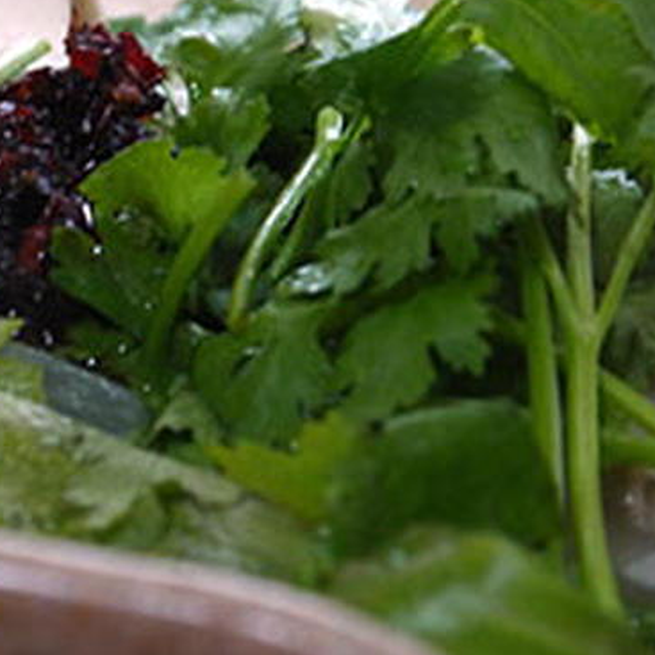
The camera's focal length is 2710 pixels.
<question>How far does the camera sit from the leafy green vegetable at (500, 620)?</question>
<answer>13.0in</answer>
